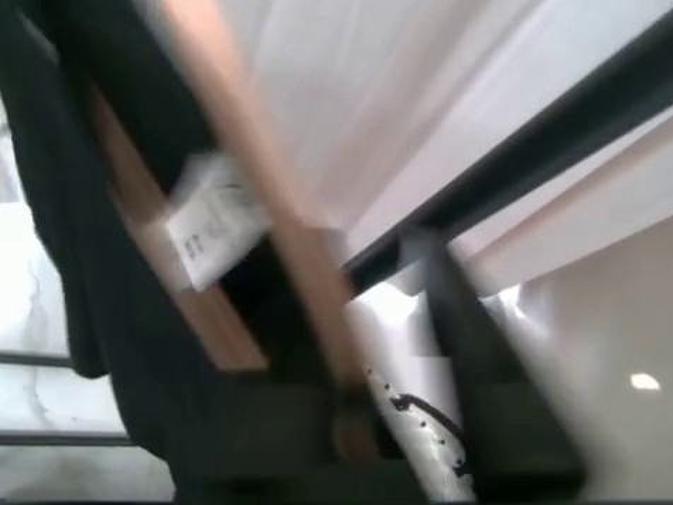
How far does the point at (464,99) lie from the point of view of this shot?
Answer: I'd estimate 64.4 centimeters.
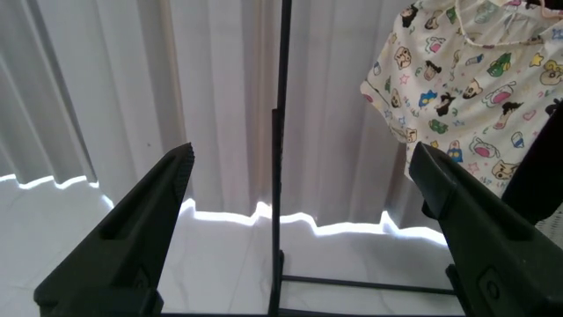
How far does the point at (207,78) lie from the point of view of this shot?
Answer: I'd estimate 110.6 centimeters.
